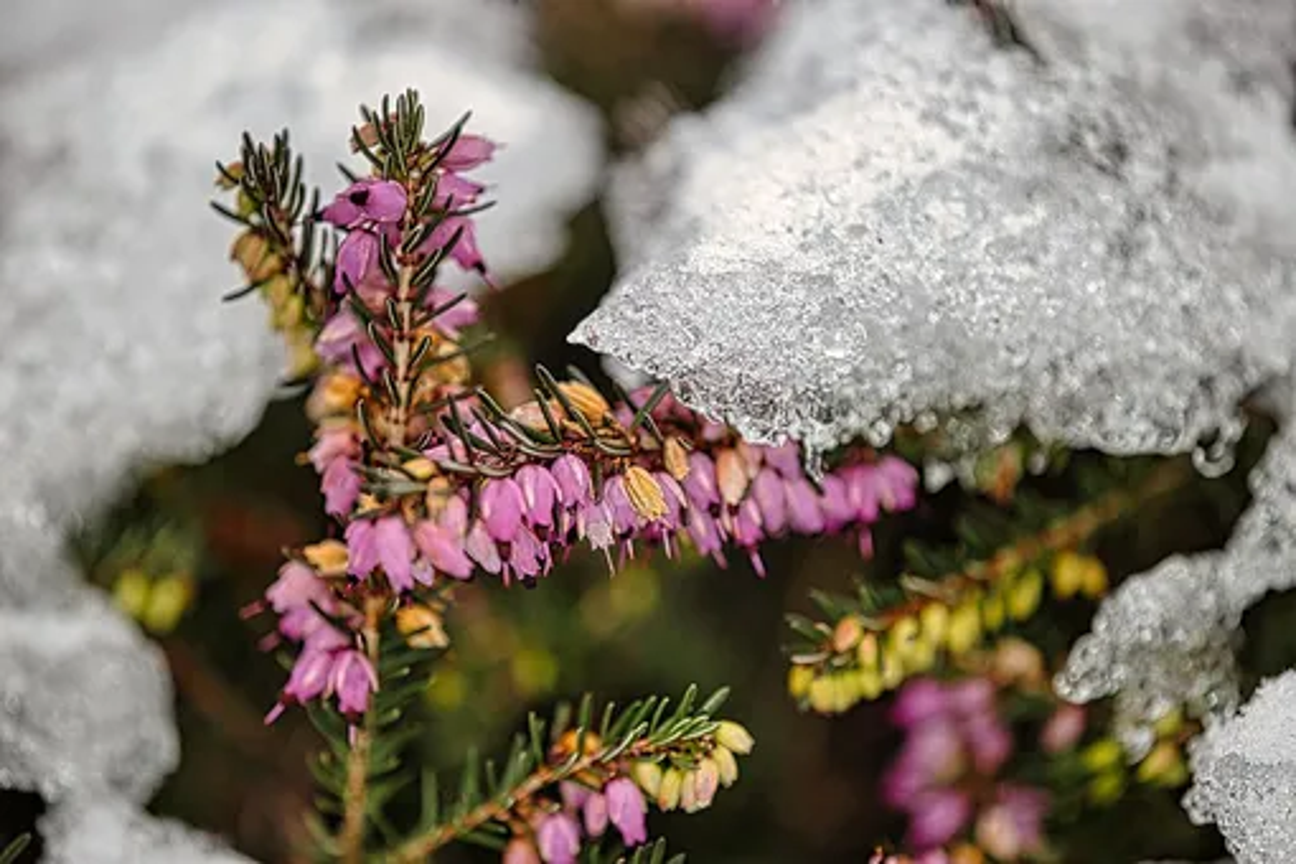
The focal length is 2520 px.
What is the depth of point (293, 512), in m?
0.244
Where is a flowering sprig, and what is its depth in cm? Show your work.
Pixel: (481, 451)
Edge pixels: (227, 171), (867, 552)
Size in the image = √((867 - 227)² + (552 - 171)²) = 745 px
Physical size ≈ 5.3 cm
Depth = focal length × physical size / size in the image = 2520 × 5.3 / 745 = 17.9 cm
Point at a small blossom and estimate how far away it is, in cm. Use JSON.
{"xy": [367, 204], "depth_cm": 17.1}
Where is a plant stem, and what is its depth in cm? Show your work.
Pixel: (1050, 537)
Edge pixels: (829, 651), (1188, 468)
Size in the image = √((1188 - 829)² + (651 - 468)²) = 403 px
Physical size ≈ 3.3 cm
Depth = focal length × physical size / size in the image = 2520 × 3.3 / 403 = 20.6 cm
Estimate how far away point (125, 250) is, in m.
0.227
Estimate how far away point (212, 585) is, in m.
0.247
